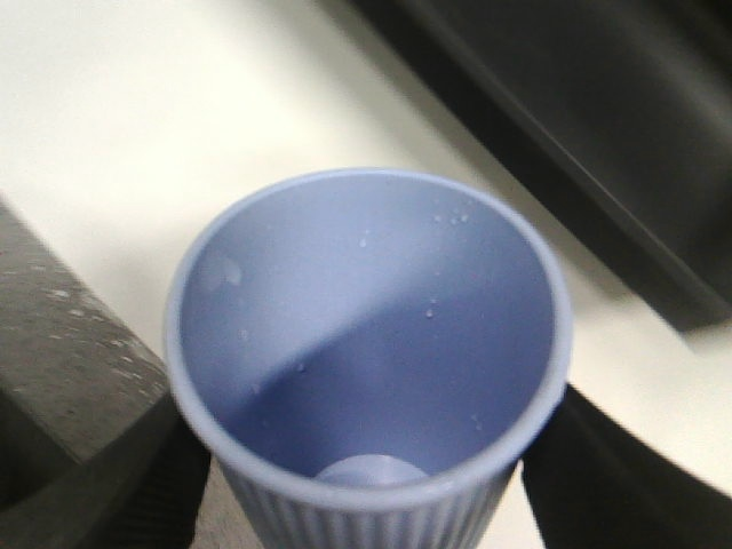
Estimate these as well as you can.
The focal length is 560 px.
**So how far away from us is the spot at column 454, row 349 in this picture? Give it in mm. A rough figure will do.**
155 mm

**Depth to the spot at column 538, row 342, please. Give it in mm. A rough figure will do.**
119 mm

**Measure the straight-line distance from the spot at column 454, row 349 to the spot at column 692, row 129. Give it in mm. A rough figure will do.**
180 mm

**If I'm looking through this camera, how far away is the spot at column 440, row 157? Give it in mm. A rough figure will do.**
324 mm

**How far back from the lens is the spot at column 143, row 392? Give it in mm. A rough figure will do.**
413 mm

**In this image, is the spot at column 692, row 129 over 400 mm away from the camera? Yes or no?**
no

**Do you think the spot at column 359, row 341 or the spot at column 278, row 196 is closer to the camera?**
the spot at column 278, row 196

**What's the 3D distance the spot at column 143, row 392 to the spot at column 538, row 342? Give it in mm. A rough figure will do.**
365 mm

